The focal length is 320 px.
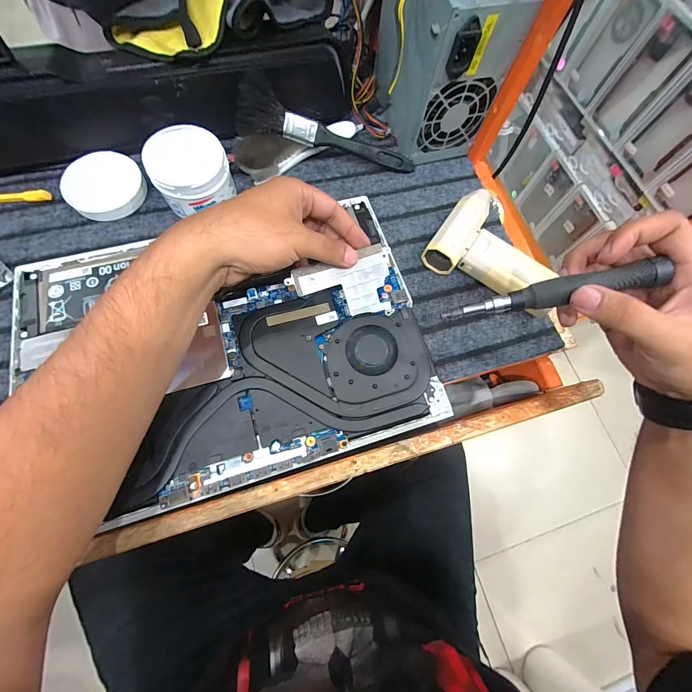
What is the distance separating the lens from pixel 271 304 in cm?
30.9

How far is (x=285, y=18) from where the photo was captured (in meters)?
0.33

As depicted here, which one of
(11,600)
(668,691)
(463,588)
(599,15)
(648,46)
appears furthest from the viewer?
(599,15)

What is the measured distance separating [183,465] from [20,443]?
0.361ft

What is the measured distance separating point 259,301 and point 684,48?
0.80 m

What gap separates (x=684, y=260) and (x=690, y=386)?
0.269 ft

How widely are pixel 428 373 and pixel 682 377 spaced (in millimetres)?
166

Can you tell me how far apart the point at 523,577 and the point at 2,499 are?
122.3 cm

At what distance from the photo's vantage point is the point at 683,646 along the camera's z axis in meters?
0.24

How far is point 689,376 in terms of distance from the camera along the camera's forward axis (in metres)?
0.20

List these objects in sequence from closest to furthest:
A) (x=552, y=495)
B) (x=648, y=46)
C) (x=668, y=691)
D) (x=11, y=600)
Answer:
(x=11, y=600)
(x=668, y=691)
(x=648, y=46)
(x=552, y=495)

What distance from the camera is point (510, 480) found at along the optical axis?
1.06 m

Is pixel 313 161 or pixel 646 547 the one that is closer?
pixel 646 547

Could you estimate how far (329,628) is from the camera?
0.30 m

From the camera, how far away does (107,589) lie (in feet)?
1.41

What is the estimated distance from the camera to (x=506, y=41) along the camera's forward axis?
288 mm

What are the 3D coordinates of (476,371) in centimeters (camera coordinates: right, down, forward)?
(13.1, 2.6, 31.9)

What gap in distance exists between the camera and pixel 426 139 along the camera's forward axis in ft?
1.19

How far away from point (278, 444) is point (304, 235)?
6.73 inches

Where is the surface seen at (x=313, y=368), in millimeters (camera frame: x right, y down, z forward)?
(-30, 21, 286)

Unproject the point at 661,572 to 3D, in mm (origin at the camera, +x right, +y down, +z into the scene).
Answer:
(253, 181, 254)

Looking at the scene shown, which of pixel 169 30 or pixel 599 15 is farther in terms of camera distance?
pixel 599 15

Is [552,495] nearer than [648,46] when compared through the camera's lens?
No
